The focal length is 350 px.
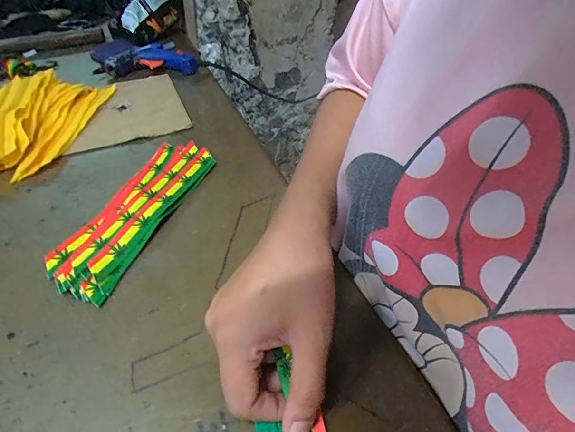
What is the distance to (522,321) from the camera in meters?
0.15

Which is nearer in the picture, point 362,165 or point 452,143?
point 452,143

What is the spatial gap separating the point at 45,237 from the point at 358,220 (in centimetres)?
27.5

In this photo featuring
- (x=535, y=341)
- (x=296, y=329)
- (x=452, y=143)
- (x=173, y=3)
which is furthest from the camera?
(x=173, y=3)

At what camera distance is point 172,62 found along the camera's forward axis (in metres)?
0.55

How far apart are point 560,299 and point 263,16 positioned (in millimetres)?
525

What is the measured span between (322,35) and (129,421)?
22.66 inches

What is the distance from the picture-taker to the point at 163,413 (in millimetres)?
211

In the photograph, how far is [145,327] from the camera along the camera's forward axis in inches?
9.82

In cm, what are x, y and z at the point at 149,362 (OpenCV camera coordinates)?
(-9.1, 9.6, 23.2)

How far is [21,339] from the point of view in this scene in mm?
241

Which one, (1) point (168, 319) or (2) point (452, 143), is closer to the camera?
(2) point (452, 143)

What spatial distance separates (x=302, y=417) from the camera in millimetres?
191

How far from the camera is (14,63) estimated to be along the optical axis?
51.8 centimetres

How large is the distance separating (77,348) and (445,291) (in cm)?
23.8

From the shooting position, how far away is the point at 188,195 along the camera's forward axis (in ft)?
1.12

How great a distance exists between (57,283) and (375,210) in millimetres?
243

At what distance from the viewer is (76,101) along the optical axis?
0.46 meters

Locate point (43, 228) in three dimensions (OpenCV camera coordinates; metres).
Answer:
(-0.222, 0.011, 0.320)

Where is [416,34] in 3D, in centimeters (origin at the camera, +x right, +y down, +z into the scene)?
(6.9, -9.6, 18.7)

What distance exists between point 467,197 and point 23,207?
37.4cm

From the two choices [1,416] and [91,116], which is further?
[91,116]

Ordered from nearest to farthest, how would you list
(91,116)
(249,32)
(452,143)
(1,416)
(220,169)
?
(452,143) < (1,416) < (220,169) < (91,116) < (249,32)
